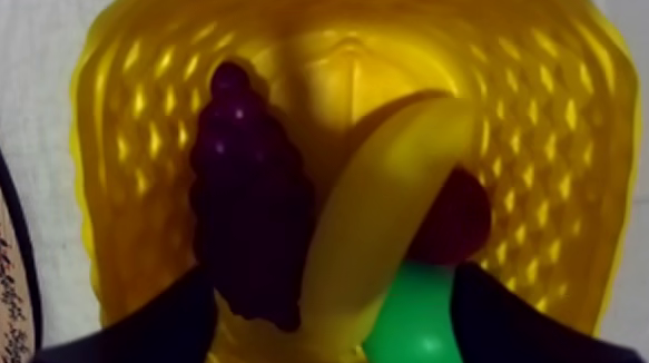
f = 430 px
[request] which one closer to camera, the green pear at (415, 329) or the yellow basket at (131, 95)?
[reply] yellow basket
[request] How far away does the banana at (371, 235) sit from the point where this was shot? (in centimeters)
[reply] 17
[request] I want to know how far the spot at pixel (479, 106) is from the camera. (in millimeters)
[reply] 204
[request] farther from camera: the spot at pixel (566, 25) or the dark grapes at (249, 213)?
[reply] dark grapes at (249, 213)
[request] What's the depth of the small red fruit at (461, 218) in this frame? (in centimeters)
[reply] 19
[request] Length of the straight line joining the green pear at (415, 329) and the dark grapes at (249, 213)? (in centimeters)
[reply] 9
